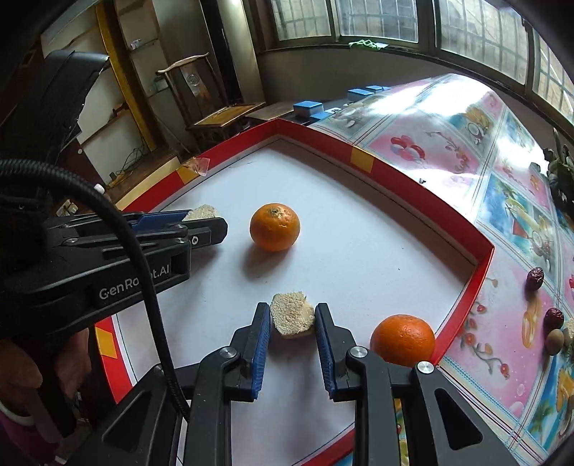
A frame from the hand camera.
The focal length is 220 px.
The distance between the lens and the spot at x=301, y=142 is 22.7 centimetres.
For the spot at x=406, y=219 versus the spot at x=433, y=298, the deeper object is the spot at x=406, y=219.
Depth comparison of the spot at x=362, y=197 and the spot at x=386, y=102: the farther is the spot at x=386, y=102.
Relative to the camera, the spot at x=136, y=336 sits at a depth of 13.4 centimetres.
In this image, the depth of the spot at x=381, y=87 is roughly 34.3 centimetres.
distance from the spot at x=433, y=298 to the spot at x=406, y=219 is roughly 6.8 centimetres
